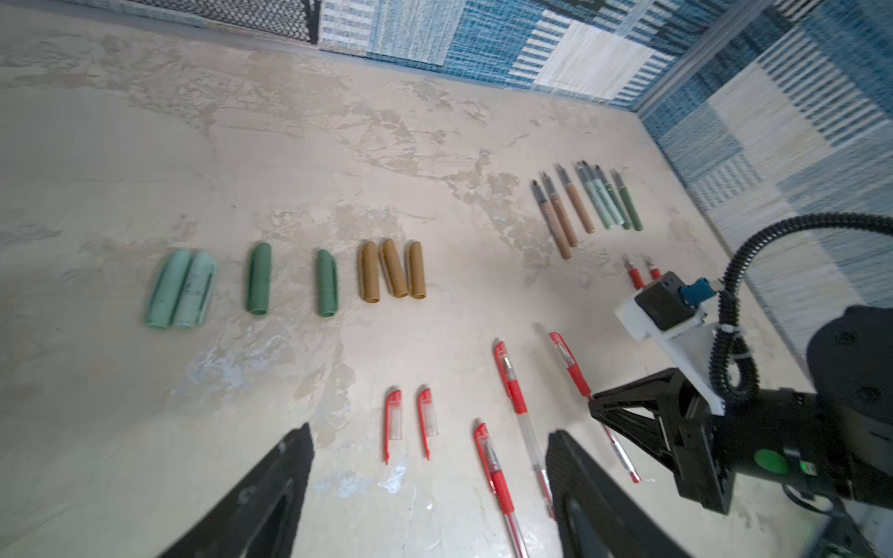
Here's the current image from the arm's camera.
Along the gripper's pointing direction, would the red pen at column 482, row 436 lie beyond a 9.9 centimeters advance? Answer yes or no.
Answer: yes
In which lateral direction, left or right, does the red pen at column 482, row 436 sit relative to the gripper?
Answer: From what I can see, right.
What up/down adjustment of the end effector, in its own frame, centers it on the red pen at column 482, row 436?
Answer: It's 16.4 centimeters down in the gripper's frame.
